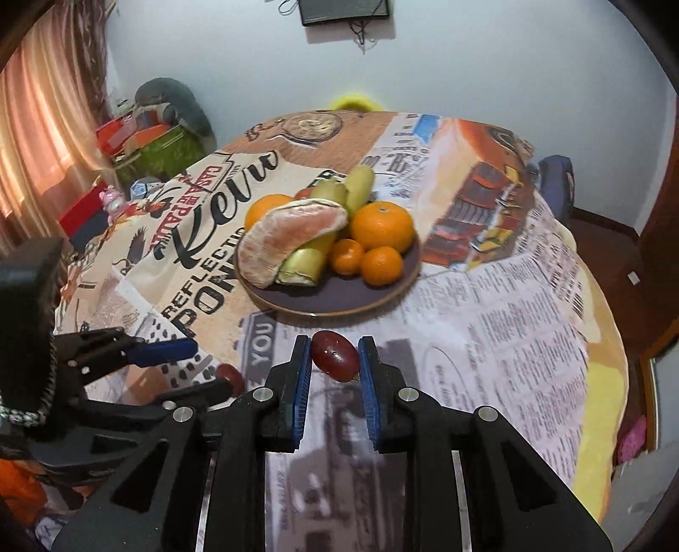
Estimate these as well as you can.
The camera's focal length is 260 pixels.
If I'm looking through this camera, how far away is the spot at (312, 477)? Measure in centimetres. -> ~14.0 centimetres
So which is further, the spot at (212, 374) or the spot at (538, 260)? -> the spot at (538, 260)
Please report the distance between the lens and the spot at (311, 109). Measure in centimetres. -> ~114.5 centimetres
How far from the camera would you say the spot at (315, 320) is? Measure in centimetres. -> ~22.3 centimetres
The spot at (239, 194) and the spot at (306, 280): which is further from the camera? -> the spot at (239, 194)
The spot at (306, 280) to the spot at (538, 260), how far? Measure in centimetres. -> ~25.4 centimetres
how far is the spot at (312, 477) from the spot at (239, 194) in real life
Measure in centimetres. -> ~38.2 centimetres
